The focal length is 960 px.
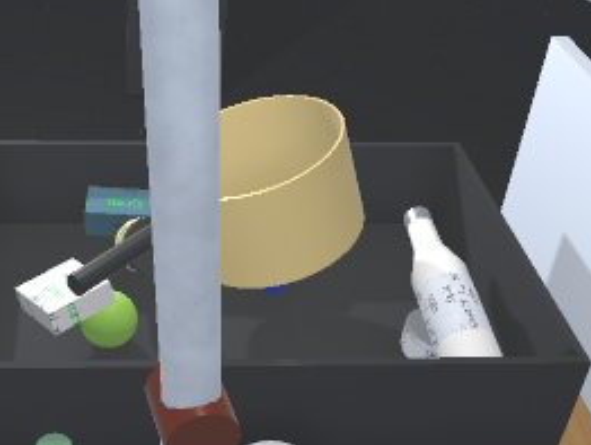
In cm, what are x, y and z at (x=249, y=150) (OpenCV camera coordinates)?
(-5.4, -8.4, 112.0)

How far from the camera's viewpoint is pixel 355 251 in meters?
1.23

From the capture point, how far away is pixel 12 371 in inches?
32.24

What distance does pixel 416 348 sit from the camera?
1.05 metres

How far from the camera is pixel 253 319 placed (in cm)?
109.3

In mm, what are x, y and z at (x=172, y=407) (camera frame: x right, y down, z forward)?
(-89, 134, 688)

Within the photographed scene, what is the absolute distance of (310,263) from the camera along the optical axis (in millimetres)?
986

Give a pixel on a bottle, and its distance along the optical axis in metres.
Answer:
(447, 294), 1.016 metres

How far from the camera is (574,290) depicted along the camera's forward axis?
3.952 ft

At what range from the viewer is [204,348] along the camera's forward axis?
0.65m

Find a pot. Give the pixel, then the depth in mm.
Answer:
(274, 217), 944 mm

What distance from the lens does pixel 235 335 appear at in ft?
3.50
